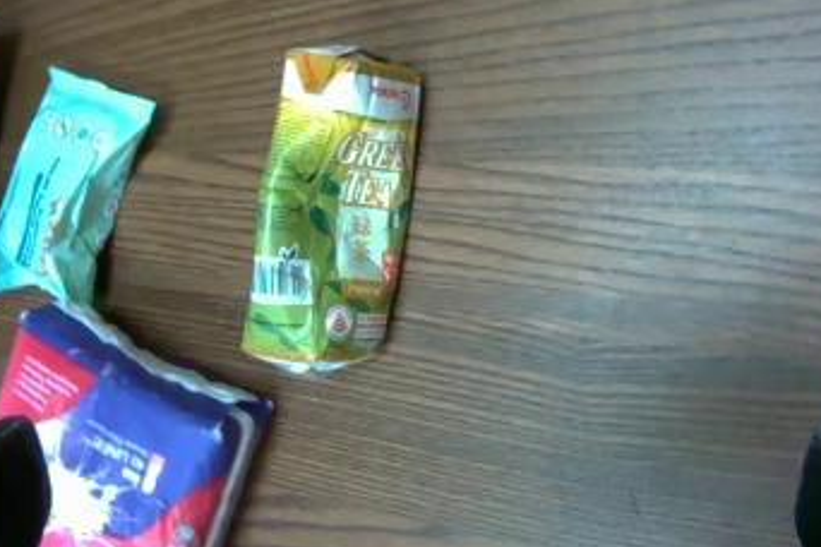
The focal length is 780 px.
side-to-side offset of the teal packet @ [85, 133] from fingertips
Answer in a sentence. Lining my fingers up with the teal packet @ [85, 133] takes a sideways move of 0.180 m to the left.
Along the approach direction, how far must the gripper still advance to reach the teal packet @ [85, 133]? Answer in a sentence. The forward distance from the fingertips along the gripper's axis to the teal packet @ [85, 133] is 0.314 m.
